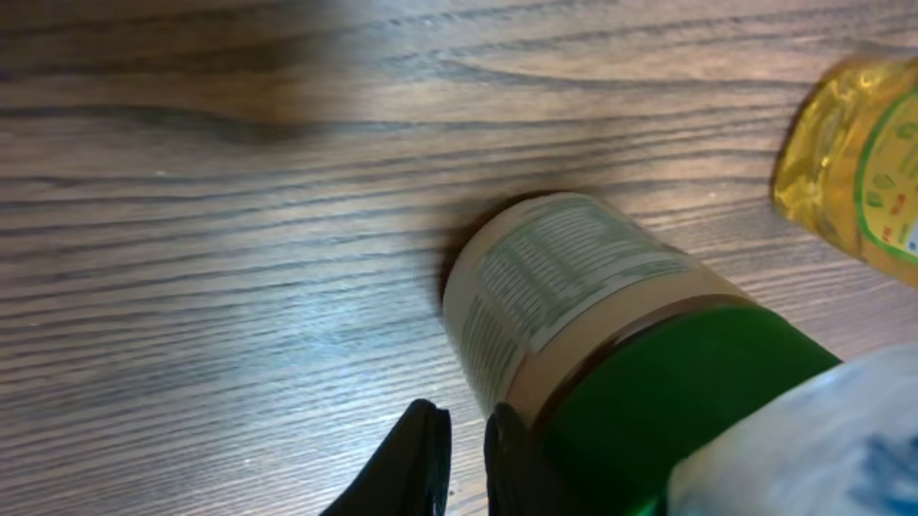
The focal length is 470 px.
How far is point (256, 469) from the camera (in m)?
0.154
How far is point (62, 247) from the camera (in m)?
0.103
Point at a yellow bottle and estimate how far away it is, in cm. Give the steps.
Location: (846, 177)
Opposite edges: (845, 65), (845, 251)
Apparent size = 251 - 65 = 186 px
True size ≈ 6.0 cm
Depth = focal length * true size / apparent size = 470 * 6.0 / 186 = 15.2 cm
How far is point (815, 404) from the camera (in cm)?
7.6
